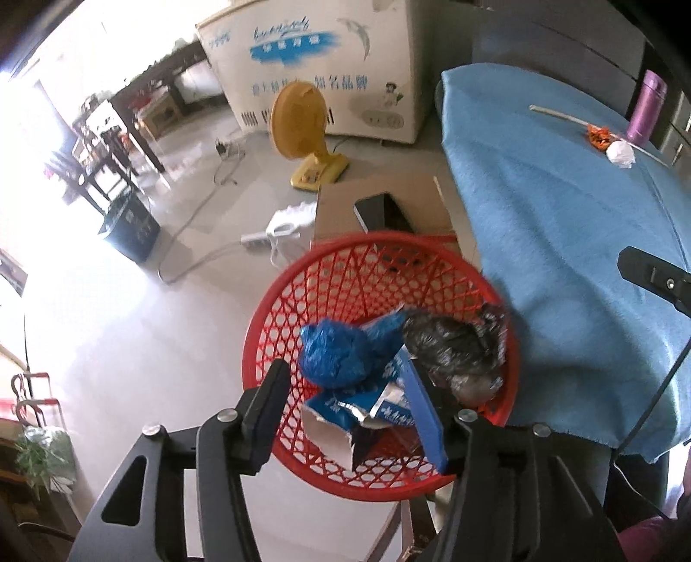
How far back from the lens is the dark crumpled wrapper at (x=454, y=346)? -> 190 millimetres
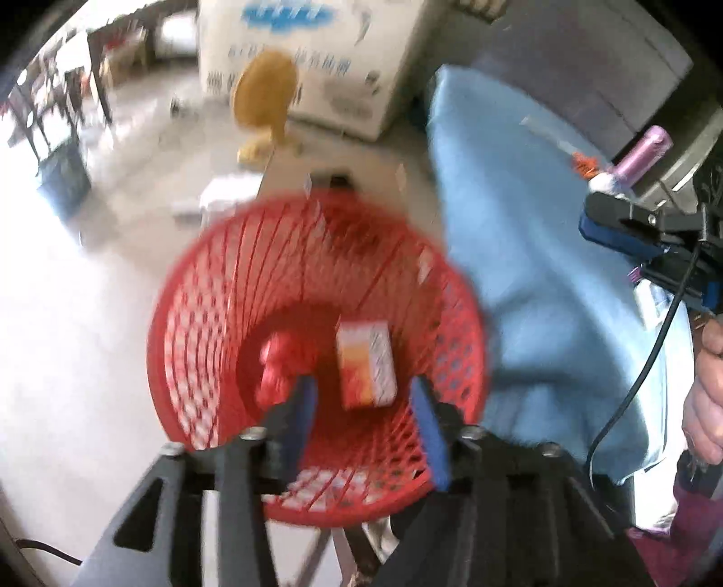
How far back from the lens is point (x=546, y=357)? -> 173 millimetres
